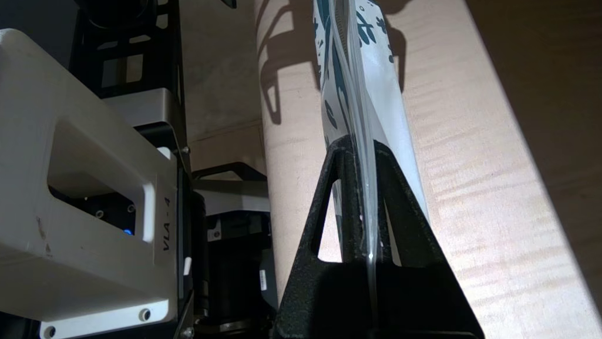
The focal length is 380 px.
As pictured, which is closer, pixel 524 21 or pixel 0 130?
pixel 0 130

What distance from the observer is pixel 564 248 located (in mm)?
246

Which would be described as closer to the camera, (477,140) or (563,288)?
(563,288)

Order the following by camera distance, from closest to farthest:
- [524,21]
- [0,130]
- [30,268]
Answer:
1. [0,130]
2. [30,268]
3. [524,21]

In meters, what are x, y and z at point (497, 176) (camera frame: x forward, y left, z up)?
(0.275, -0.148, -0.005)

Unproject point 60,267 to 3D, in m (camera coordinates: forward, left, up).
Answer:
(0.261, 0.159, -0.065)

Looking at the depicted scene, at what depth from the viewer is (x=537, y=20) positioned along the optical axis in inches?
12.68

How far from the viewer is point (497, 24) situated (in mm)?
329

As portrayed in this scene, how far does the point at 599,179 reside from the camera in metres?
0.258

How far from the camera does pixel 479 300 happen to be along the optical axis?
245 millimetres

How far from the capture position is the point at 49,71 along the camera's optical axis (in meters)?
0.277

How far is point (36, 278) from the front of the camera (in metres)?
0.275

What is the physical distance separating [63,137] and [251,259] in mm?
632

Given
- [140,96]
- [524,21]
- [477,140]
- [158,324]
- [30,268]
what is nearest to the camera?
[30,268]

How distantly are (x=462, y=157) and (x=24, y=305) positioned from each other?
1.246ft

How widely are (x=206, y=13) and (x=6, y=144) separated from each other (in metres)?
1.512

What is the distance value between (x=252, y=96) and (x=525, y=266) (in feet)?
3.926

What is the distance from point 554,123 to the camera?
0.924 ft

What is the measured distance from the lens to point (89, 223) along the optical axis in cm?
29.2

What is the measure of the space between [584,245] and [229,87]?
4.218 feet

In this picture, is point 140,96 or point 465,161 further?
point 140,96

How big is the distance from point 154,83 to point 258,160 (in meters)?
0.735

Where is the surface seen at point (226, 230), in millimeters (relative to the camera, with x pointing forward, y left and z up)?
(921, 175, -144)
